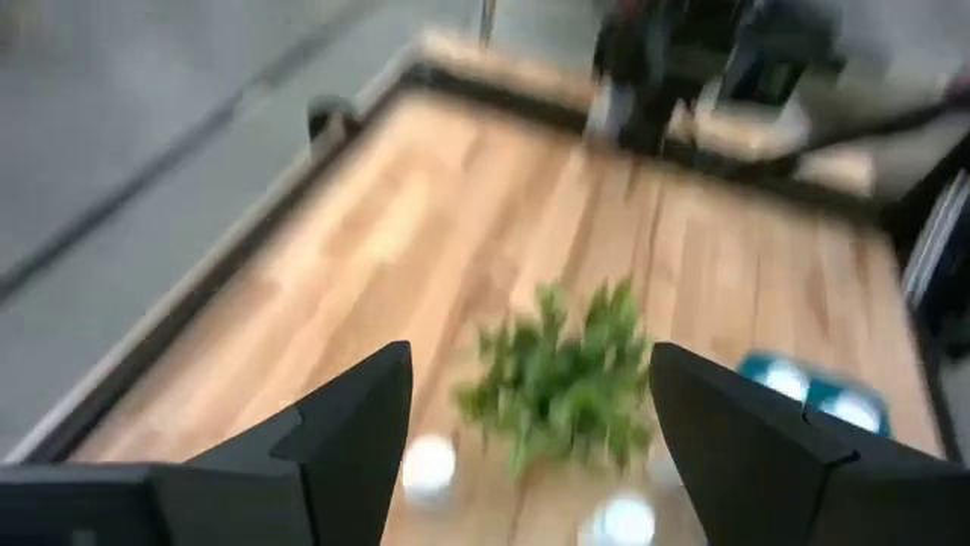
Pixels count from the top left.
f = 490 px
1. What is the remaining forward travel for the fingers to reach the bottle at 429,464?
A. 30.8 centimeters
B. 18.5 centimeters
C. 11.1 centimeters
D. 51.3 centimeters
B
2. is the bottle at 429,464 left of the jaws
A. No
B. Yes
B
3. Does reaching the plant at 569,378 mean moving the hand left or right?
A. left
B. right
B
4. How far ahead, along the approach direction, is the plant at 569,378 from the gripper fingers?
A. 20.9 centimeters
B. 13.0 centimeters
A
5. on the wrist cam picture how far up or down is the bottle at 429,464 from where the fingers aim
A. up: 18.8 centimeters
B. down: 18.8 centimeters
B
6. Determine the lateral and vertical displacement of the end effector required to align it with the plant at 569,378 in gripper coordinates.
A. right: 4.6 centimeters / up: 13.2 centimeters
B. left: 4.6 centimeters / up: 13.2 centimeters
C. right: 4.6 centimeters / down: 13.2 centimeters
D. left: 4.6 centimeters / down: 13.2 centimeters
C
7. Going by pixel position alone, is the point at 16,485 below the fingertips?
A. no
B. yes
B
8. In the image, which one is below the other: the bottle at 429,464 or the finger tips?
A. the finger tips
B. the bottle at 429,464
B
